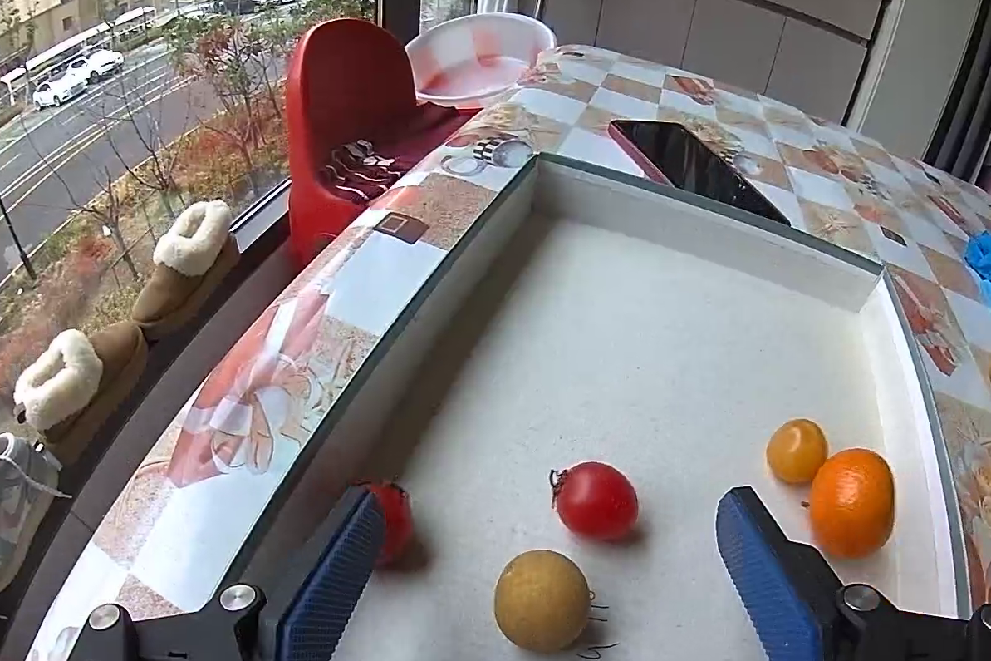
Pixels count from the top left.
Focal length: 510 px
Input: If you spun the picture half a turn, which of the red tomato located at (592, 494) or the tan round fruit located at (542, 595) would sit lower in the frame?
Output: the red tomato
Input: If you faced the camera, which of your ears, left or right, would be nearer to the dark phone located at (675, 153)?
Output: left
